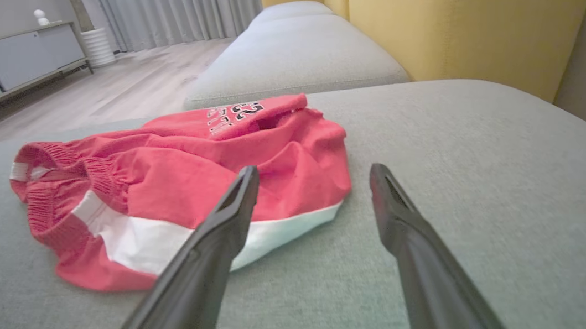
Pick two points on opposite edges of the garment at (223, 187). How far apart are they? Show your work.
Real size: about 25.4 cm
Endpoints: (30, 227), (346, 163)
Size in pixels = sqrt((346 - 30)^2 + (227 - 163)^2) = 322 px
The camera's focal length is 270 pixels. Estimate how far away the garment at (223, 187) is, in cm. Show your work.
Distance from the camera = focal length * real size / size in pixels = 270 * 25.4 / 322 = 21.3 cm
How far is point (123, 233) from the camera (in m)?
0.196
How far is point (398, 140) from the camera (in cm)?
29.1
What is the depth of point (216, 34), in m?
3.513
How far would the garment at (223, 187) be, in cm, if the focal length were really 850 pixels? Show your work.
Distance from the camera = focal length * real size / size in pixels = 850 * 25.4 / 322 = 67.0 cm
